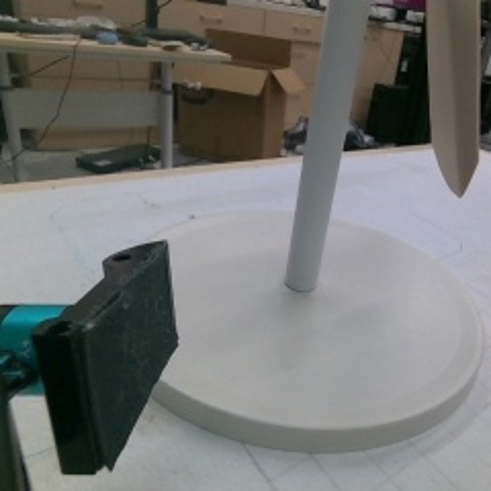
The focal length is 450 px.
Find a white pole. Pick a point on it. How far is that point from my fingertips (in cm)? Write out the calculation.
Where the fingertips would meet: pixel (338, 274), depth ≈ 11.4 cm
White pole: pixel (338, 103), depth ≈ 20.7 cm
Ahead = object depth - fingertip depth = 20.7 - 11.4 = 9.3 cm
Right of the fingertips ≈ 0.8 cm
Down from the fingertips ≈ -7.4 cm
Distance = √(ahead² + right² + down²) = √(9.3² + 0.8² + (-7.4)²) = 11.9 cm
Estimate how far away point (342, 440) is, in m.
0.174
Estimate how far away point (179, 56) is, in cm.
142.5
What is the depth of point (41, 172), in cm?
215.0
